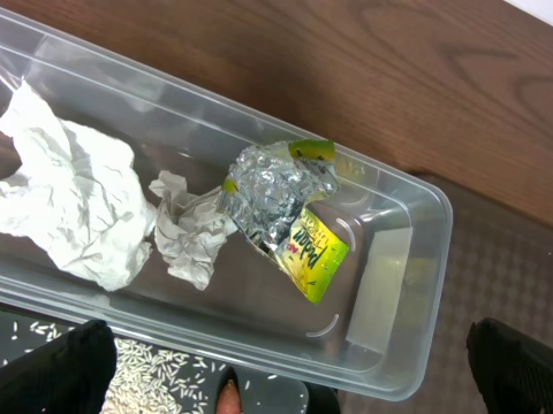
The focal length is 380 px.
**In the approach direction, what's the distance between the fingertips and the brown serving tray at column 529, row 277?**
Roughly 9.1 in.

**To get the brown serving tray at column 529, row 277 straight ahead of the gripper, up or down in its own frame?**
Down.

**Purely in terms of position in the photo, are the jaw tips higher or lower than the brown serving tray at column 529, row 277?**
Lower.

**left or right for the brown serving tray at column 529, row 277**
Right.

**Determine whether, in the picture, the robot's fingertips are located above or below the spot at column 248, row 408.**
Above.

